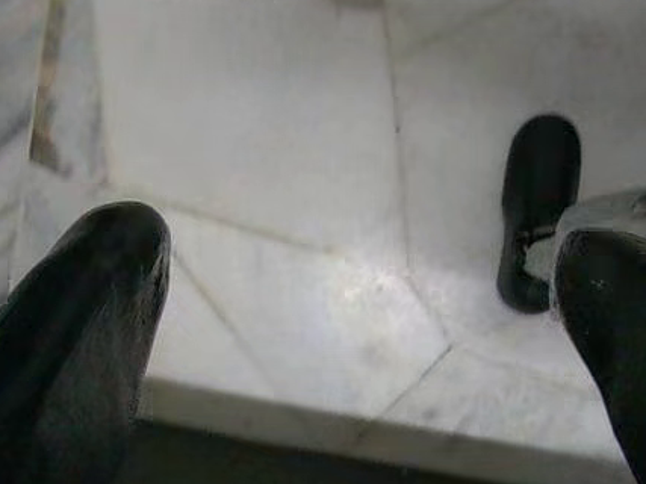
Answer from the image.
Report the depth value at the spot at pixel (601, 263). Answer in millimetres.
91 millimetres.

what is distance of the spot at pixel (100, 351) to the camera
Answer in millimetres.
74 millimetres.

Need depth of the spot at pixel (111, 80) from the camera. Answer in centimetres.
65.6 centimetres.

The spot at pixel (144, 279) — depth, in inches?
3.5 inches.

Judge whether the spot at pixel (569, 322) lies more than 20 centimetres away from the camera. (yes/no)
No.

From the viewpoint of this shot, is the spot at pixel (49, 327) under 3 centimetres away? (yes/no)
No.

